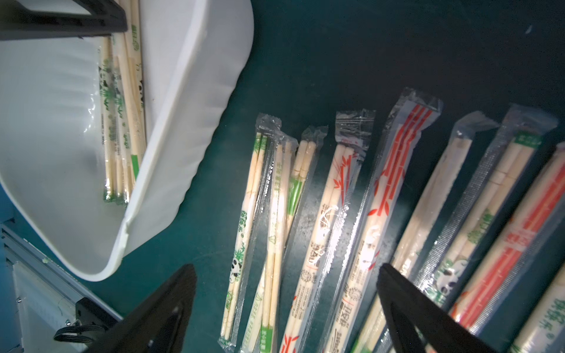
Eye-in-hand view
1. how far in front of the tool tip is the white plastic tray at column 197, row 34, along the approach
47 mm
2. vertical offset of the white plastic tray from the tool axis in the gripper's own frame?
up 99 mm
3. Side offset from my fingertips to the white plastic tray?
left 41 mm
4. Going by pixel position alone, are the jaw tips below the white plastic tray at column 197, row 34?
yes
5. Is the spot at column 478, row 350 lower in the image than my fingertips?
yes
